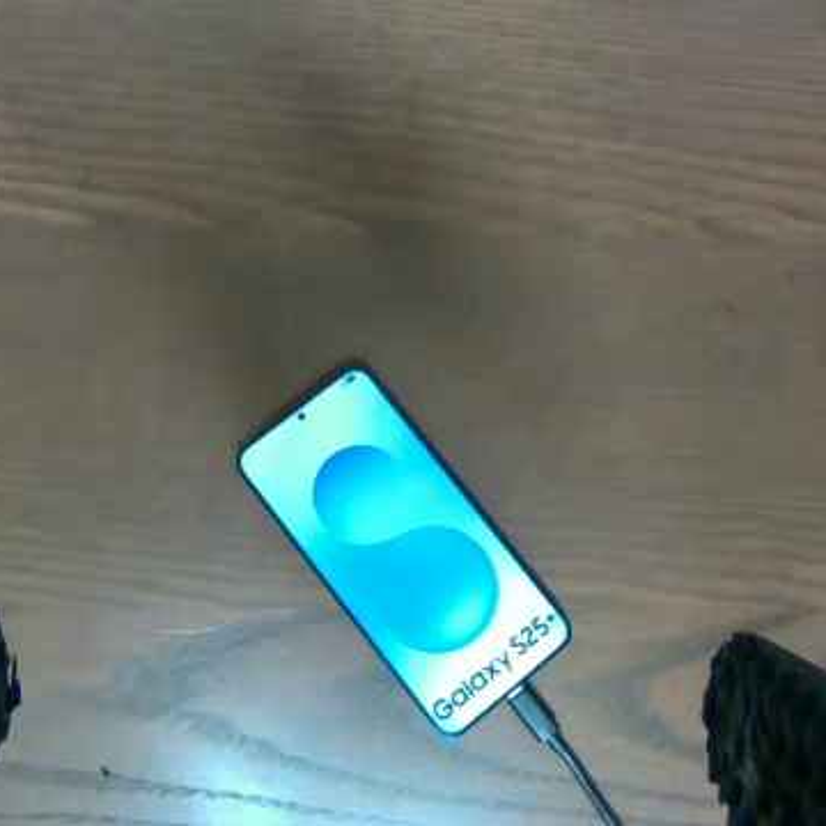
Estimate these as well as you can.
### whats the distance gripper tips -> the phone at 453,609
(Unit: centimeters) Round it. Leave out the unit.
24

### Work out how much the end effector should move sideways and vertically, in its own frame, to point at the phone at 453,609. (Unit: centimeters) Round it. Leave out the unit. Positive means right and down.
[4, 15]

